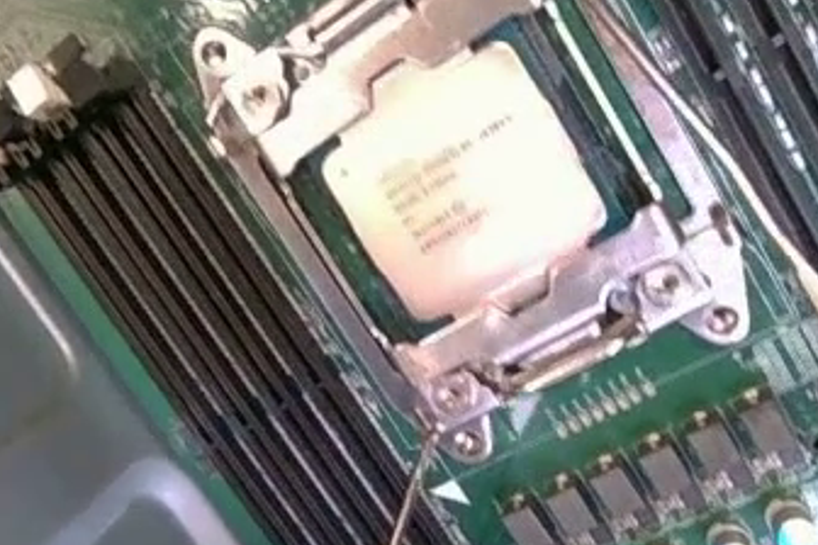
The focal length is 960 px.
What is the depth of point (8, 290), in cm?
21.0
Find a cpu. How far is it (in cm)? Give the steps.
Location: (466, 186)
Edge pixels: (397, 74), (513, 277)
Size in pixels = √((513 − 397)² + (277 − 74)²) = 234 px
True size ≈ 4.3 cm
Distance from the camera = focal length × true size / size in pixels = 960 × 4.3 / 234 = 17.6 cm
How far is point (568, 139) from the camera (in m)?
0.169
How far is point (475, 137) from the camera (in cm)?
17.3
